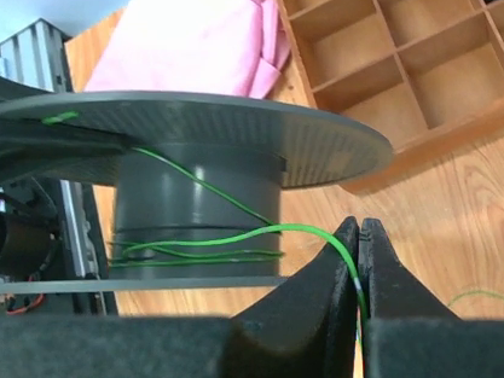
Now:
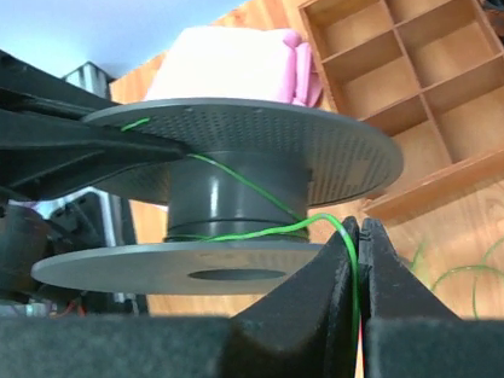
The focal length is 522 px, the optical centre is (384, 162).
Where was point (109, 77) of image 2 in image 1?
[64, 36]
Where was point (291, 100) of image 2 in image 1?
[257, 64]
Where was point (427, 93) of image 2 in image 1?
[402, 53]
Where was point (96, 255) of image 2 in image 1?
moved
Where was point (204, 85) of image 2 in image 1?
[164, 44]
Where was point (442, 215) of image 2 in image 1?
[419, 184]
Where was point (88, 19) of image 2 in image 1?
out of view
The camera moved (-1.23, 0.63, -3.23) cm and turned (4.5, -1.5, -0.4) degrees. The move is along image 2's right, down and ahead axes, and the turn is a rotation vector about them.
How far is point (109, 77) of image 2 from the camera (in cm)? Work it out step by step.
Same point in image 1: (64, 36)
Lens distortion: small
Without the rotation = (64, 36) rotated by (-4.5, 1.5, 0.4) degrees = (88, 78)
Disparity in x = 88 - 109 = -21 px
Pixels from centre = 88 - 384 = -296 px
Depth = (focal length * move right - pixels from centre * move ahead) / disparity = (522 * (-1.23) - (-296) * (-3.23)) / (-21) = (-642.06 - 956.08) / (-21) = -1598.14 / (-21) = 76.1 cm
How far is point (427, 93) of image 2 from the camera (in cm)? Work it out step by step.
Same point in image 1: (402, 53)
Lens distortion: small
Without the rotation = (402, 53) rotated by (-4.5, 1.5, 0.4) degrees = (416, 95)
Disparity in x = 416 - 427 = -11 px
Pixels from centre = 416 - 384 = 32 px
Depth = (focal length * move right - pixels from centre * move ahead) / disparity = (522 * (-1.23) - 32 * (-3.23)) / (-11) = (-642.06 - (-103.36)) / (-11) = -538.7 / (-11) = 49.0 cm
